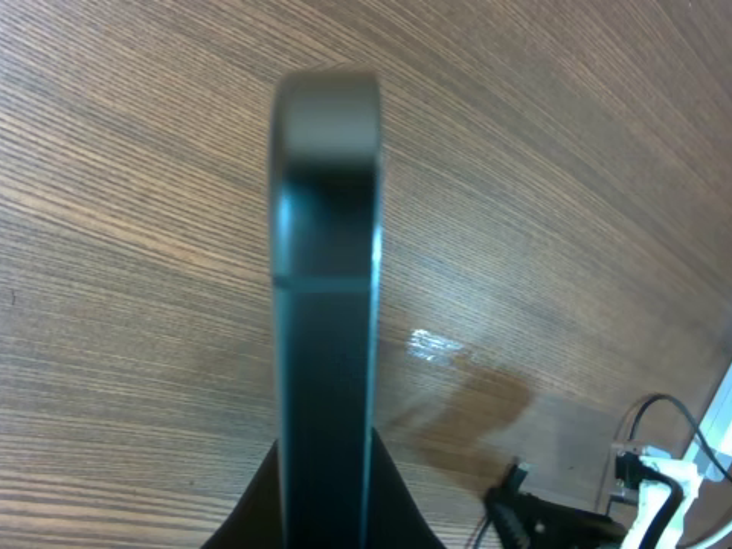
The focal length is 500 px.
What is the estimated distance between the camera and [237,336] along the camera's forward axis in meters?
0.265

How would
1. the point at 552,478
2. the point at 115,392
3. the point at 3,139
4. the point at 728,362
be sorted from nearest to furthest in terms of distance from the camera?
1. the point at 3,139
2. the point at 115,392
3. the point at 552,478
4. the point at 728,362

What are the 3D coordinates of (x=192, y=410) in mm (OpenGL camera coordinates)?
(-94, -74, -262)

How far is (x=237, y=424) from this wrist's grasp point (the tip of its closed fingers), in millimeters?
201

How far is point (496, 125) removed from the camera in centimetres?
31.8

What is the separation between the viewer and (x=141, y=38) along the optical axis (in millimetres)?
210

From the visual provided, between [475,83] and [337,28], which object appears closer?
[337,28]

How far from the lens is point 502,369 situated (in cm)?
37.5

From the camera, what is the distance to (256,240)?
0.845 ft

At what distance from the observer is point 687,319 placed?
48.6cm

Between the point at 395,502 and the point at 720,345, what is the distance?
0.590 meters

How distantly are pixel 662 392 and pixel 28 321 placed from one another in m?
0.534

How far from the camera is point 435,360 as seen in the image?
0.340 metres

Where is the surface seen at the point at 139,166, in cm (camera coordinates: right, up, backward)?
(-10.5, 5.0, -22.1)

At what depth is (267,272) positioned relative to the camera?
0.264m

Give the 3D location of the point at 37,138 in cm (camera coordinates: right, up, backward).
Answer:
(-13.9, 5.8, -19.9)

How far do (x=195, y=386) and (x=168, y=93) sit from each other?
148 millimetres

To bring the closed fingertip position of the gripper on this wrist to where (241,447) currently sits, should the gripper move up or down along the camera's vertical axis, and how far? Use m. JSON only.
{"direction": "down", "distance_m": 0.067}

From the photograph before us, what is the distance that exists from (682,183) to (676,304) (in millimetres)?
113

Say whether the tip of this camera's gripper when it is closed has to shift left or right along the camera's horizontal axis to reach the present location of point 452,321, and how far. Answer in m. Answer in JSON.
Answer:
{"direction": "right", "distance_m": 0.065}

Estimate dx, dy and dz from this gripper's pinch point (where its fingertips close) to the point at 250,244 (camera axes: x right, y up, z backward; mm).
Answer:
(-53, 50, -162)

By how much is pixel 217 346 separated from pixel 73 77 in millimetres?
144

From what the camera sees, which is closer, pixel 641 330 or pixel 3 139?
pixel 3 139

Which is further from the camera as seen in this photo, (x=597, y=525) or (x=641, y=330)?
(x=641, y=330)

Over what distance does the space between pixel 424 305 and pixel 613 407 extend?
25.4 centimetres

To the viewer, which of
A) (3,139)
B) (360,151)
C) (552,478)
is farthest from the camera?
(552,478)

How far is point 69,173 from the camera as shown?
0.207m
